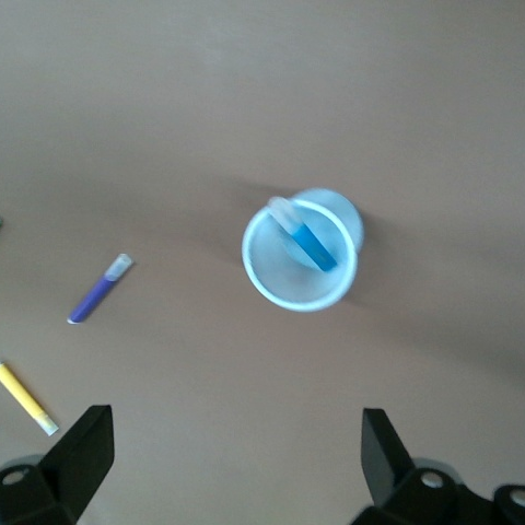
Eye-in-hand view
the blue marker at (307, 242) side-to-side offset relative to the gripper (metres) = right: 0.044
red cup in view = 0.
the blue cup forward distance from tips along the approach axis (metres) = 0.268
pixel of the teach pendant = Not in view.
